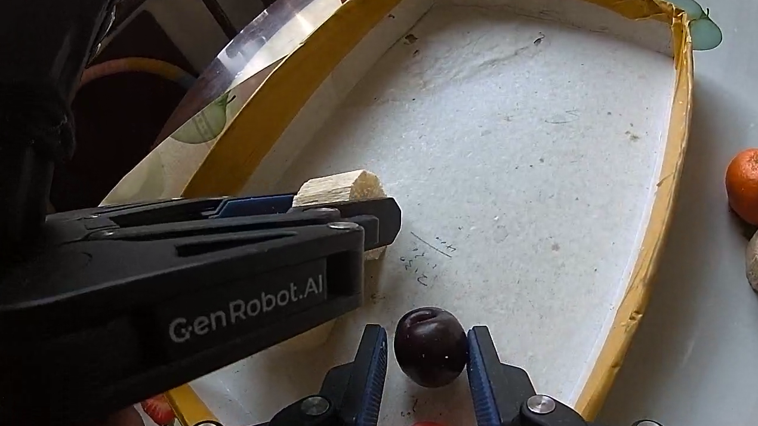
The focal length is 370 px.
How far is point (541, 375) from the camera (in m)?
0.121
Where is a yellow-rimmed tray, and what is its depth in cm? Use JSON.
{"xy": [518, 101], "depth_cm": 18.0}
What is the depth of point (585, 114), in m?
0.166
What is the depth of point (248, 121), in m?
0.168
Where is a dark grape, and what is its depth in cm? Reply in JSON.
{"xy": [428, 337], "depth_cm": 11.0}
